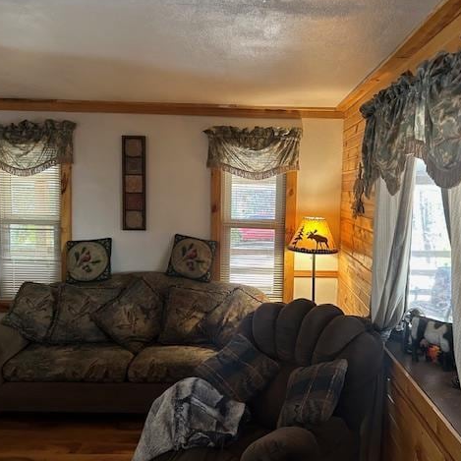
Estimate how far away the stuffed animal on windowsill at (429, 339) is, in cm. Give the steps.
Endpoints: (409, 310), (454, 369)
Real size: about 39.3 cm
Size in the image = sqrt((454 - 409)^2 + (369 - 310)^2) = 74 px
Focal length: about 410 px
Distance from the camera = focal length * real size / size in the image = 410 * 39.3 / 74 = 217.7 cm
